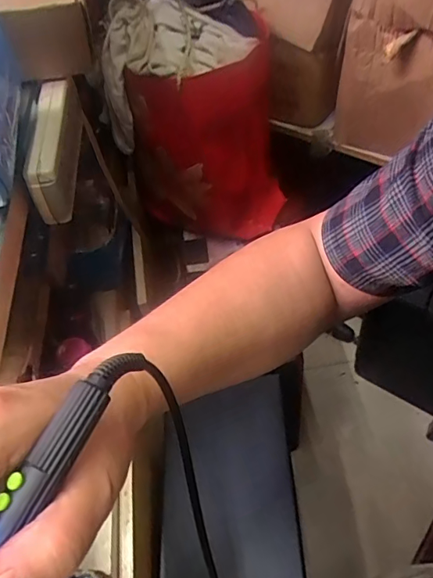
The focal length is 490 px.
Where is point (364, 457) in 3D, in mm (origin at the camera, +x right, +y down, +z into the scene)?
(351, 398, 1165)

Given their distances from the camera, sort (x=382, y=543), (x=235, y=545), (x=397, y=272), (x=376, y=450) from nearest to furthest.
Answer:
(x=397, y=272) < (x=235, y=545) < (x=382, y=543) < (x=376, y=450)

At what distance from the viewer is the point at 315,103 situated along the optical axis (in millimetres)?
928

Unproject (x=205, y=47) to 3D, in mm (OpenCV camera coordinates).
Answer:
(-17, -359, 720)

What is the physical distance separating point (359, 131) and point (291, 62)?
0.174 m

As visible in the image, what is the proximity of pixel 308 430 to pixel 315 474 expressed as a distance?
103 mm

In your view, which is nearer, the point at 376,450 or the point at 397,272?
the point at 397,272

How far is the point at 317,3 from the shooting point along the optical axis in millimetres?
747

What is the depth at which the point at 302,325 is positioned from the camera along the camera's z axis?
1.263 ft

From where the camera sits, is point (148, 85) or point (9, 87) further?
point (148, 85)

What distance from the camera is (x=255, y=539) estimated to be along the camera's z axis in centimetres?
63.9

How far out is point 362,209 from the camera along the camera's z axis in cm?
36.7

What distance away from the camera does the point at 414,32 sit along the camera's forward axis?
65.5 centimetres

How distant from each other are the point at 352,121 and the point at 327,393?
2.256ft

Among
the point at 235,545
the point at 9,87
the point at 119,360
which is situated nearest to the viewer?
the point at 119,360

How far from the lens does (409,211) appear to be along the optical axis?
33.5 cm

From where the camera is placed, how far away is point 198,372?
1.045ft

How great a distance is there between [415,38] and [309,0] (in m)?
0.188

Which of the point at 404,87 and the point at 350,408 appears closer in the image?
the point at 404,87

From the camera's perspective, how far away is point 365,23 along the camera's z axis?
2.270 ft

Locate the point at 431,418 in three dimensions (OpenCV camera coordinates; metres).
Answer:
(0.512, 0.308, 1.165)

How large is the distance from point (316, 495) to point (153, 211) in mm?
746

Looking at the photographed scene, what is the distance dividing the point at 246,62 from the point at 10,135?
0.459 metres
